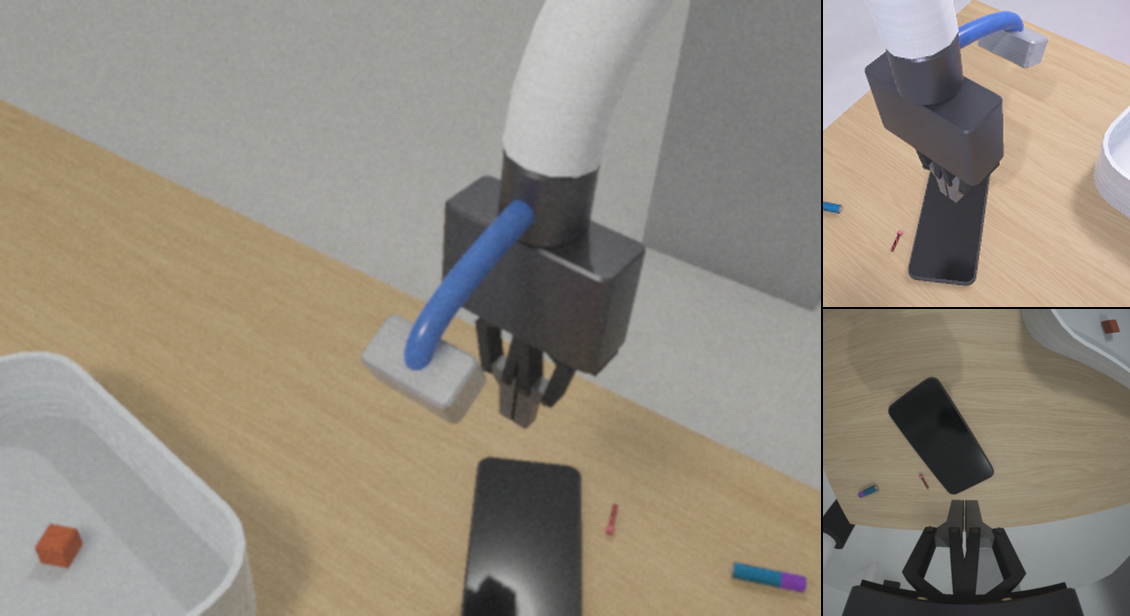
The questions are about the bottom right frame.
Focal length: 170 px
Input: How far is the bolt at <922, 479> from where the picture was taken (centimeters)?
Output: 23.1 cm
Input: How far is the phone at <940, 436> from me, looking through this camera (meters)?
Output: 0.200 m
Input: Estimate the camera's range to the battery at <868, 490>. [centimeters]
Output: 22.7 cm
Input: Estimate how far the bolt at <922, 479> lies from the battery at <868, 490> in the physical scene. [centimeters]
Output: 9.6 cm
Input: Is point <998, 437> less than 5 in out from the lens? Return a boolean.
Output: false
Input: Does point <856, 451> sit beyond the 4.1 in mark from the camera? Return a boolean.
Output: true
